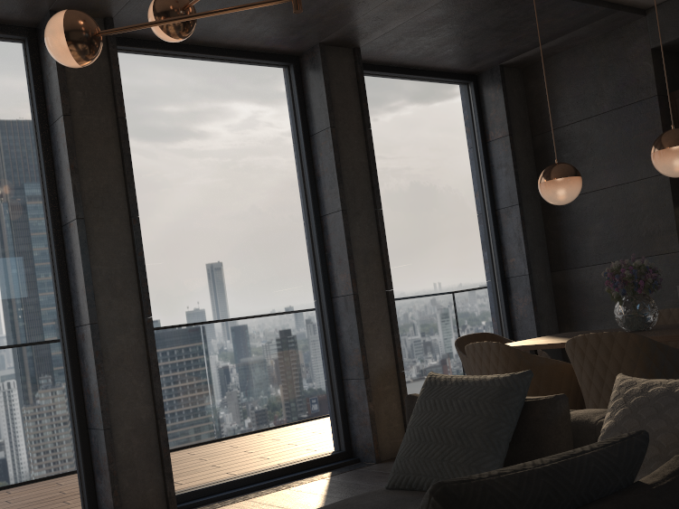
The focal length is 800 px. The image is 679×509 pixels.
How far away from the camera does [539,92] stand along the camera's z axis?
704 centimetres

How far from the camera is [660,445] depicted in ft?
7.43

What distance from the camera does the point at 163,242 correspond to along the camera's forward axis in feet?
16.8

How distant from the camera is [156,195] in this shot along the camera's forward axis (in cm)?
516

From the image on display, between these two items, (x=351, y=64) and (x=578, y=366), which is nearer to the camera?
(x=578, y=366)

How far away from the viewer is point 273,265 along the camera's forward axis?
5.62 meters

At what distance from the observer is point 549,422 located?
2.68 meters

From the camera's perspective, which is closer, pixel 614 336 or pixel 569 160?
pixel 614 336

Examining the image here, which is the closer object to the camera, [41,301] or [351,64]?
[41,301]

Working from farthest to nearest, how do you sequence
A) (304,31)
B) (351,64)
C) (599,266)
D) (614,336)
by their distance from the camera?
(599,266) > (351,64) > (304,31) > (614,336)

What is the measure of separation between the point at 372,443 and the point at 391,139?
95.8 inches

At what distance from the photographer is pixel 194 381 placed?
5.12 metres

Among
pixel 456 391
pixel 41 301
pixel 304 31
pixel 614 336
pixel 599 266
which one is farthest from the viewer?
pixel 599 266

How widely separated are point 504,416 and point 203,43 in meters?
3.71

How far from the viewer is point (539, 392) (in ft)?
12.6

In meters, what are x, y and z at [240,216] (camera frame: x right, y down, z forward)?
(-0.69, -0.26, 5.51)

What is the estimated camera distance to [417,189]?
6574 millimetres

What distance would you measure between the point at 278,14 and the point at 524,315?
10.9 feet

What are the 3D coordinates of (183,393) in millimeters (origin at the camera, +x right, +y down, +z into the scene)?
(-999, 893, 5055)

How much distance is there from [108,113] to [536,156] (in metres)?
3.87

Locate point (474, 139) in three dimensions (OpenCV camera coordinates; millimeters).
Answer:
(1171, -995, 7073)

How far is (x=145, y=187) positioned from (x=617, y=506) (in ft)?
14.0

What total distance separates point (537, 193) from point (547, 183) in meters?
2.63
